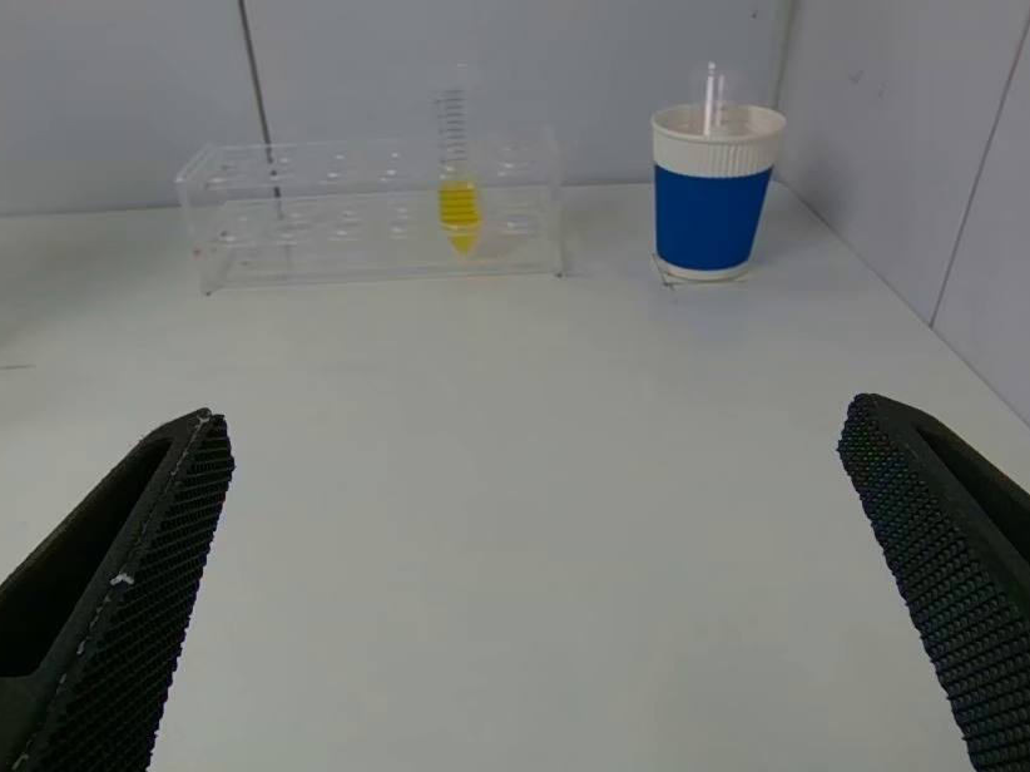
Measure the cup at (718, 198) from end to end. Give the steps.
Physical span ≈ 9.9 cm
Endpoints: (718, 115), (718, 278)
Apparent span = 278 − 115 = 163 px
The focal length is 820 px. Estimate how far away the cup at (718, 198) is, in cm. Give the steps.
Distance from the camera = focal length × physical span ÷ apparent span = 820 × 9.9 ÷ 163 = 49.8 cm
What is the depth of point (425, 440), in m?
0.388
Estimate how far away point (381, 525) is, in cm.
33.9
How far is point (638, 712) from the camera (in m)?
0.260
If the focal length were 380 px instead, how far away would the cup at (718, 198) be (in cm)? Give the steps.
Distance from the camera = focal length × physical span ÷ apparent span = 380 × 9.9 ÷ 163 = 23.1 cm
